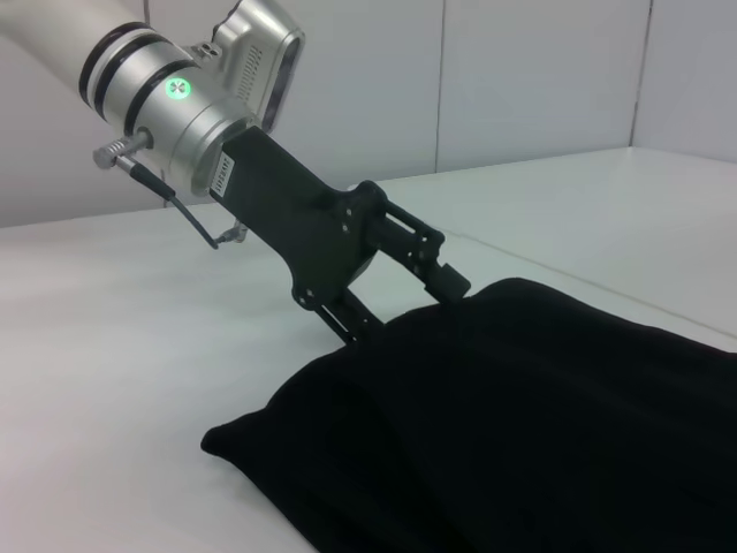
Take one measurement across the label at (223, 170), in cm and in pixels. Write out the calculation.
Actual span: about 2.4 cm
Endpoints: (217, 194), (228, 156)
Span in the image = sqrt((228 - 217)^2 + (194 - 156)^2) = 40 px
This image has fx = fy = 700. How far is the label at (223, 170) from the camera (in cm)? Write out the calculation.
Depth = focal length * actual span / span in the image = 700 * 2.4 / 40 = 42.0 cm
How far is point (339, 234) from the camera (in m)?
0.381
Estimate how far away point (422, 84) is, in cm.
98.0
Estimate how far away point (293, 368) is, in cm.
43.6
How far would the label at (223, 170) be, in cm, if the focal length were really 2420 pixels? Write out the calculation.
Depth = focal length * actual span / span in the image = 2420 * 2.4 / 40 = 145.2 cm
